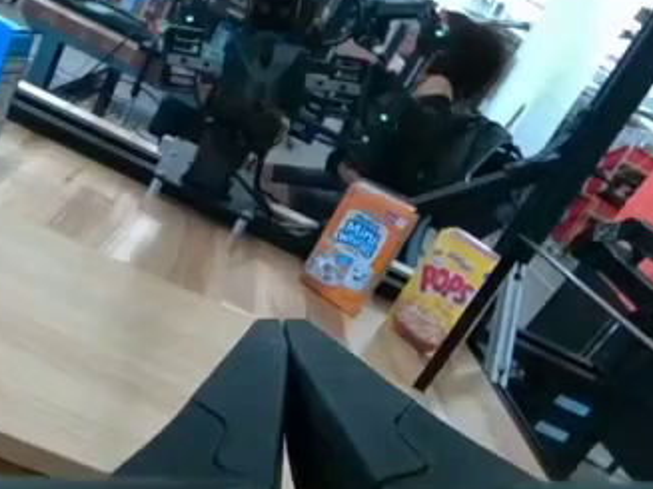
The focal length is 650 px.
1. Next: the point at x=46, y=152 or the point at x=314, y=350, which is closer to the camera?
the point at x=314, y=350
2. What distance separates the point at x=318, y=274 from the camera?
703 mm
3. please estimate depth for the point at x=382, y=260
685 mm
4. For the point at x=22, y=228 and the point at x=620, y=392, whose distance to the camera is larger?
the point at x=620, y=392
5. Judging from the image, how far is the point at x=382, y=260 from the point at x=314, y=350?
597 mm
6. What is the distance between the camera and the point at x=276, y=284?
671 mm
7. What's the 3D distance the point at x=22, y=228 to the point at x=620, y=392?
820 mm
